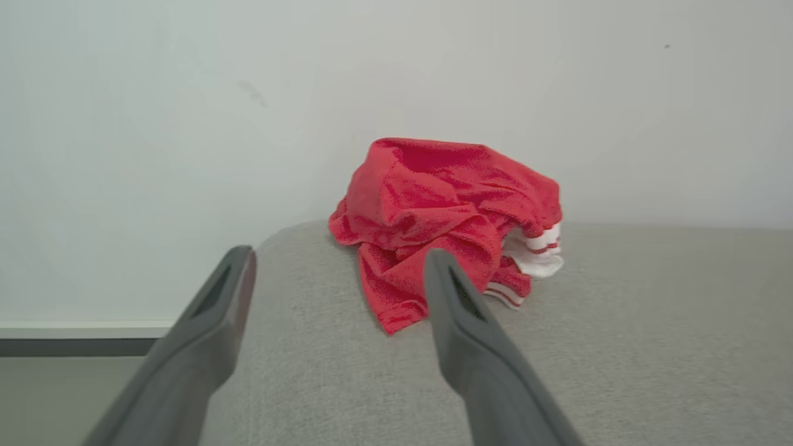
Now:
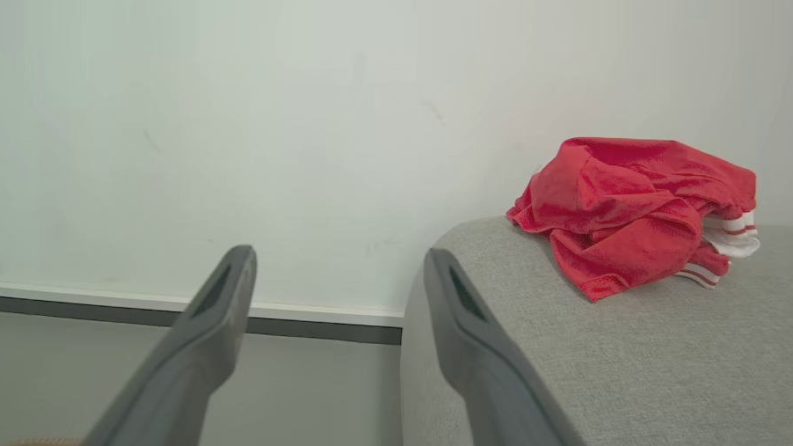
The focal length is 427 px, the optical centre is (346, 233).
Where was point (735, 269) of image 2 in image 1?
[540, 286]
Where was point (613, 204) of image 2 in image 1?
[413, 220]
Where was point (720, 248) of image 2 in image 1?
[523, 267]
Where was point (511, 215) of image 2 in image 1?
[332, 220]
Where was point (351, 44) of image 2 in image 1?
[144, 10]
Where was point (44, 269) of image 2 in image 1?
out of view
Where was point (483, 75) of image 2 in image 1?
[308, 58]
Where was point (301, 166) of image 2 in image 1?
[98, 158]
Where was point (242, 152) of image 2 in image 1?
[15, 140]
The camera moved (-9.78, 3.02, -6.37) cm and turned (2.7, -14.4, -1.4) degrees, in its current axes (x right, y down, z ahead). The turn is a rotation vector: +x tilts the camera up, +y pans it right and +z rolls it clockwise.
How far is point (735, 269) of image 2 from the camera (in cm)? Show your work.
In image 1: (540, 286)
Lens distortion: too large to triangulate
Depth ≈ 35.8 cm
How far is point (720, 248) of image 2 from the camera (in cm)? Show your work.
In image 1: (523, 267)
Lens distortion: too large to triangulate
Depth ≈ 32.7 cm
